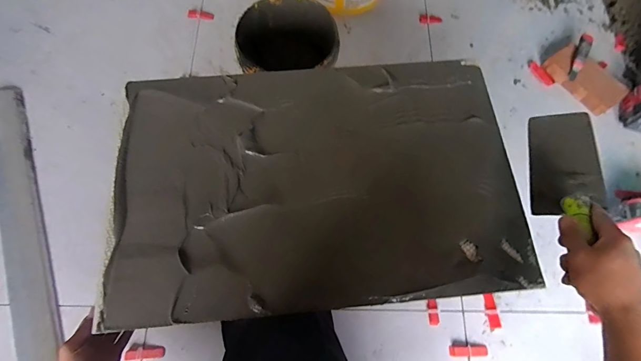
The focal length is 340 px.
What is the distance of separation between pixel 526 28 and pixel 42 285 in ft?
5.130

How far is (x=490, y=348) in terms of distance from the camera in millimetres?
803

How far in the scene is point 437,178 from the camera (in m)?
0.552

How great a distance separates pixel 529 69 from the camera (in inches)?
41.81

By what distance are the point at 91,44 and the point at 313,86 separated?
113.5 centimetres

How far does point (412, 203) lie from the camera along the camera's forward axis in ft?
1.749

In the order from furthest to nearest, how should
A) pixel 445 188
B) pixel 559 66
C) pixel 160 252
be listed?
pixel 559 66 > pixel 445 188 > pixel 160 252

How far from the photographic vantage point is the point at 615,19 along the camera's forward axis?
3.759 ft

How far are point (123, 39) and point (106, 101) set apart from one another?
1.395 ft

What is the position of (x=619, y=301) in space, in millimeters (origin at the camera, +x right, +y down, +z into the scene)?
(312, 126, 354)

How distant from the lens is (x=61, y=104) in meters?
1.004

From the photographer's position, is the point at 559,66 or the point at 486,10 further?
the point at 486,10

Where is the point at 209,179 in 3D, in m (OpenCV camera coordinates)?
(-0.174, -0.001, 0.533)

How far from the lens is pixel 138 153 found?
1.805 feet

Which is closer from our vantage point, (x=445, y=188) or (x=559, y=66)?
(x=445, y=188)

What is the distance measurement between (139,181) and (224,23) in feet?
2.554

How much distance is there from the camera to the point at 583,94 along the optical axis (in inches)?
39.65

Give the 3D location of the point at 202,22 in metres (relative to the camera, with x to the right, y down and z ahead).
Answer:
(-0.383, -0.513, 1.102)

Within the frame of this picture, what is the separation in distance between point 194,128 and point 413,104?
0.379m

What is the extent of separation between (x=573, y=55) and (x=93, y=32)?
5.319 ft

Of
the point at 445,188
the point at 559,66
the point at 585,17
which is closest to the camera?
the point at 445,188

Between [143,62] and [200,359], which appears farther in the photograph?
[143,62]

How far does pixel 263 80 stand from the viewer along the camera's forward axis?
61.8 centimetres
